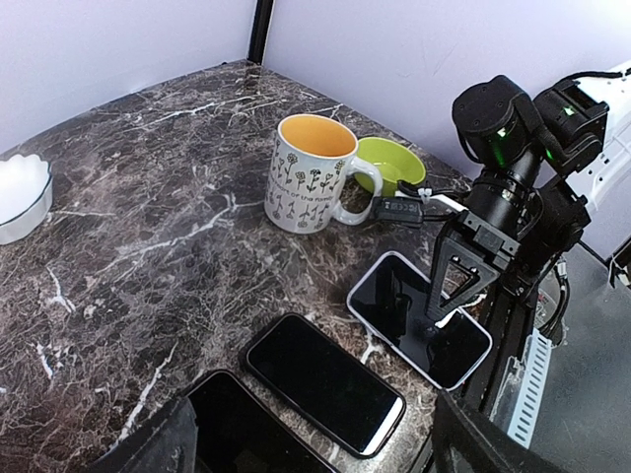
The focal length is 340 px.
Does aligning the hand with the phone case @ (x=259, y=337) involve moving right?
Nope
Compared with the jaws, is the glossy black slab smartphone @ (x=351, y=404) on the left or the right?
Right, I think.
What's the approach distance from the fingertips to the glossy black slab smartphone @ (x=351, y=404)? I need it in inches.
Close to 5.1 inches.
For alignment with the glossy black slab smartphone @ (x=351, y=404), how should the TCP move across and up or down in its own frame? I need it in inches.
You'd move 1.4 inches right and 6.4 inches down.
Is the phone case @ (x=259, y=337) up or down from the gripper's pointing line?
You'd move down.
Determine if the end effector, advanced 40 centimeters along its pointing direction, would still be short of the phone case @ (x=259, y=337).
Nope
